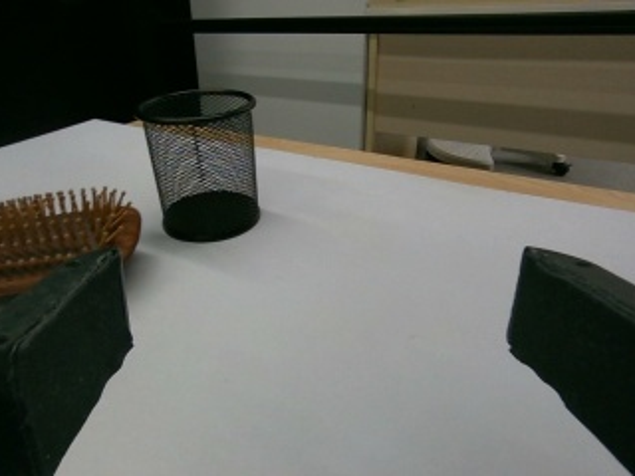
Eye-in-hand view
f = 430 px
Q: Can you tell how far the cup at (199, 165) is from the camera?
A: about 29.9 cm
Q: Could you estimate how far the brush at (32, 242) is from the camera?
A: about 28.3 cm
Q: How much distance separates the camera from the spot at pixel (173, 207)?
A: about 32.1 cm
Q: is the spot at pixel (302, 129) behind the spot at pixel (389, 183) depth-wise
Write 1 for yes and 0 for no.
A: 1
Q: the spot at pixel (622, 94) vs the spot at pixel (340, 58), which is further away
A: the spot at pixel (340, 58)
